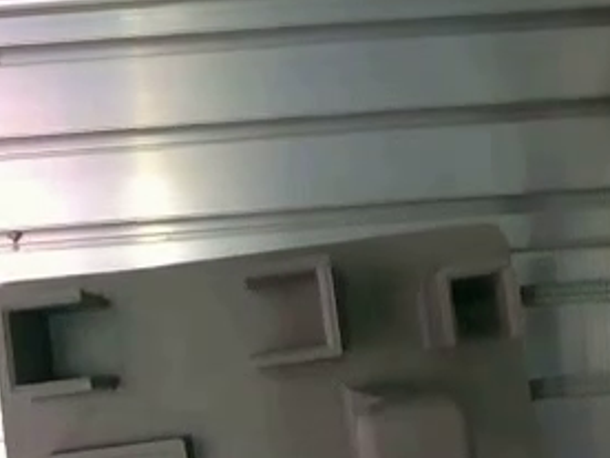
From the camera, how far is the surface at (443, 127)? Answer in centimetres.
about 37.9 cm
Does the surface at (91, 332) sit beyond the 18 cm mark from the camera?
yes
The surface at (474, 167) closer than 20 cm to the lens?
no
Estimate how far the surface at (67, 226) lies from the surface at (188, 235) in the physical scene. Answer in centimetres.
about 5.1 cm
Next, the distance between the surface at (443, 412) and the surface at (443, 127). Answer in centimetres.
about 18.4 cm
